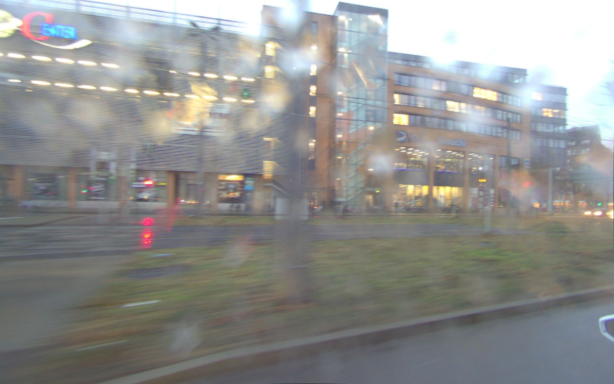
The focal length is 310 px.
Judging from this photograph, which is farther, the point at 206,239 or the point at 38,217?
the point at 38,217

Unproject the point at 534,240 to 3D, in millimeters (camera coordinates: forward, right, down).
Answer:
(11306, 8069, 1596)

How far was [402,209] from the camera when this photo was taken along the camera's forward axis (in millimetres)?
51486

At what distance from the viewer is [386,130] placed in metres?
51.3

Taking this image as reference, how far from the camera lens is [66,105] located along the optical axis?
120 ft

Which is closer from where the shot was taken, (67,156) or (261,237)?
(261,237)

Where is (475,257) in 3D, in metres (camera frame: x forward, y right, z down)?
(7.76, 4.09, 1.50)

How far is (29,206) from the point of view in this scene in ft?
98.9

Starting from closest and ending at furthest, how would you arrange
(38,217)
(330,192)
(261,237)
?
(261,237), (38,217), (330,192)

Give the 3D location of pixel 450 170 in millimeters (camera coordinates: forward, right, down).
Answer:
(27779, 12464, -2007)

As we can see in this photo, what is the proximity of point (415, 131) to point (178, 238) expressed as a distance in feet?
161

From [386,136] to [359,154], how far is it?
656 centimetres

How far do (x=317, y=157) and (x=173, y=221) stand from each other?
112ft

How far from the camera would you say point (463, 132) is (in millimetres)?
55739

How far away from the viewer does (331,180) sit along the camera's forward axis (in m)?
49.1

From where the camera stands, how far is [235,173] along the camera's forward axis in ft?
134

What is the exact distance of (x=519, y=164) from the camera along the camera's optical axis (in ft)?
204

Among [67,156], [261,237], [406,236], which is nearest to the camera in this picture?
[261,237]

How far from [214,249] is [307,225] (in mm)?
5135

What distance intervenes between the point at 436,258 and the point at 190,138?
37.1 m

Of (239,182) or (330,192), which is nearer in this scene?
(239,182)

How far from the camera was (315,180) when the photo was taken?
4864 cm

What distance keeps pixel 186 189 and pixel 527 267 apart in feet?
134
